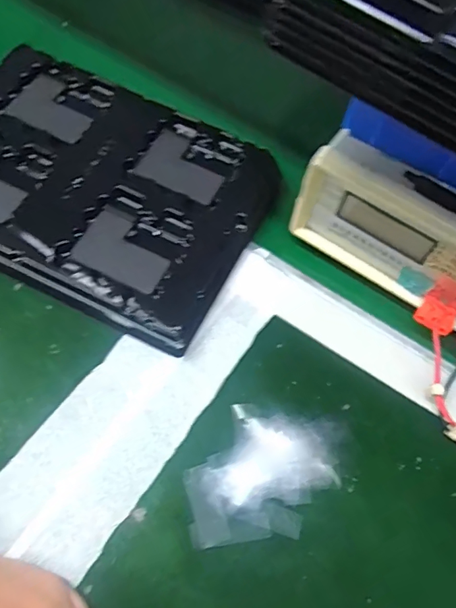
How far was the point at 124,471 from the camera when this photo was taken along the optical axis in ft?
1.116

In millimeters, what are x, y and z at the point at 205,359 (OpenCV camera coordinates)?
(-18, 47, 387)

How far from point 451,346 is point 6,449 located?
359mm

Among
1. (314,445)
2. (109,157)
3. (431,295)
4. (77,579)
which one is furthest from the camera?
(109,157)

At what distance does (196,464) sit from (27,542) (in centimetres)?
12.4

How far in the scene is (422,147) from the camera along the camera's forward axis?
0.350 meters

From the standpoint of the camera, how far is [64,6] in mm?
856

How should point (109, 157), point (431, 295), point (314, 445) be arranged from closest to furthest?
point (314, 445) < point (431, 295) < point (109, 157)

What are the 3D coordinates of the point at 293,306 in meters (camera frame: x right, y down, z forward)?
(0.058, 0.003, 0.421)

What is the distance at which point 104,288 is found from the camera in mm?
391

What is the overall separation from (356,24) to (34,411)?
32.2 cm

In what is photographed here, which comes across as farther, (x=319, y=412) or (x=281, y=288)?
(x=281, y=288)

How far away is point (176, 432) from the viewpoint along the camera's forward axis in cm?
35.8

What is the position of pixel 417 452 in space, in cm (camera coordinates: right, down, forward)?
(15.0, 11.8, 36.5)

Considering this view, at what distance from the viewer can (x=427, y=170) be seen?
0.360 m

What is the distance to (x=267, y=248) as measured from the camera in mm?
449

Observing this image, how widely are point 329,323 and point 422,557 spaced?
195 millimetres

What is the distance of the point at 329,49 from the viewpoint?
0.257 metres

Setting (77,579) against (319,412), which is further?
(319,412)

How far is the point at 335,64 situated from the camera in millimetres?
262

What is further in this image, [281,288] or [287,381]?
[281,288]

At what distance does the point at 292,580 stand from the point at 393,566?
76 millimetres

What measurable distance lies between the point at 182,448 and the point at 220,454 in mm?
29
